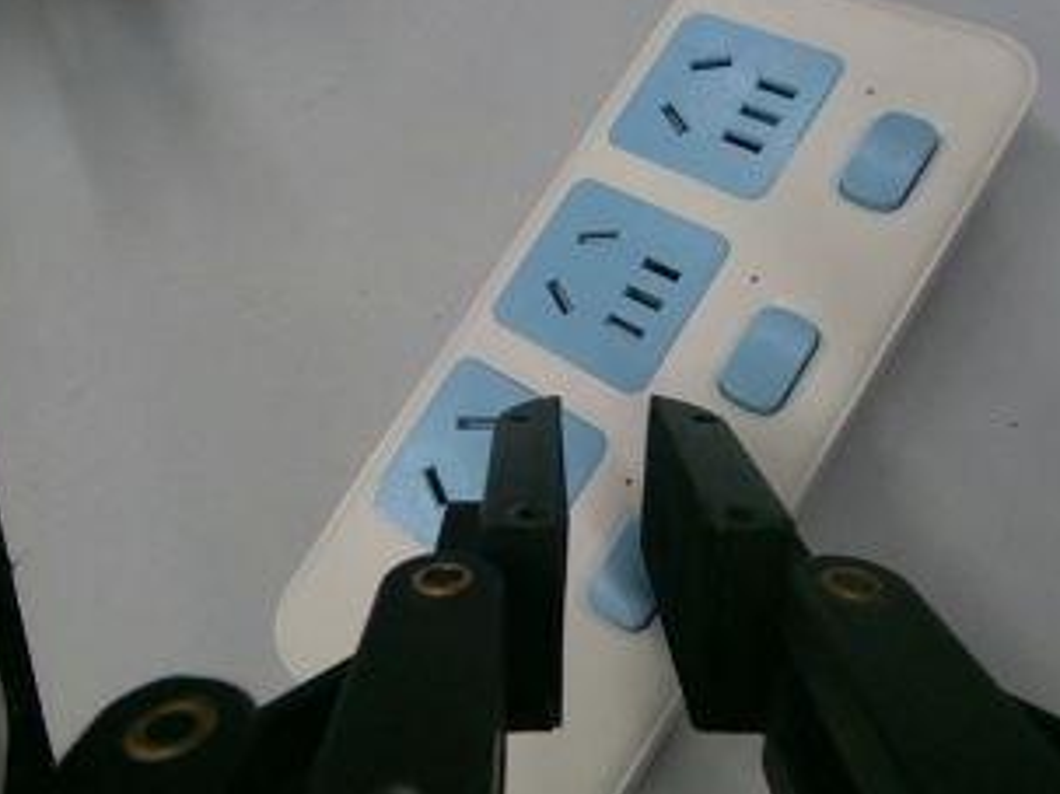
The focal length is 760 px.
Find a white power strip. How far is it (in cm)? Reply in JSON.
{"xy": [715, 271], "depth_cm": 13.6}
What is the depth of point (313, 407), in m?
0.187
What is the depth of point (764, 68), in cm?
14.5
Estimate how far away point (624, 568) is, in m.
0.126
